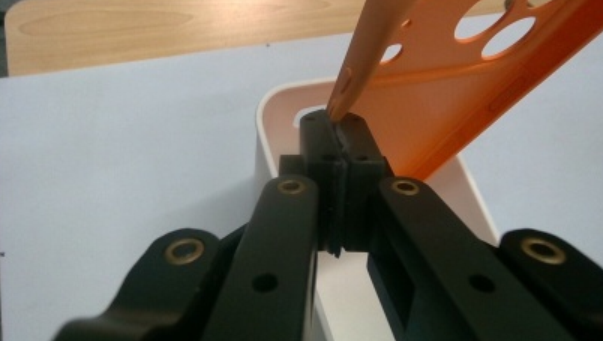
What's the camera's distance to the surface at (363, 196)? 8.9 centimeters
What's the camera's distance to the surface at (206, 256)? 6.3 centimeters
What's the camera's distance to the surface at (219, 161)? 23.7 centimeters
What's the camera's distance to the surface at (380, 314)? 21.6 centimeters
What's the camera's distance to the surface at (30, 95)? 23.0 centimeters
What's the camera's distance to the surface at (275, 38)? 31.4 centimeters
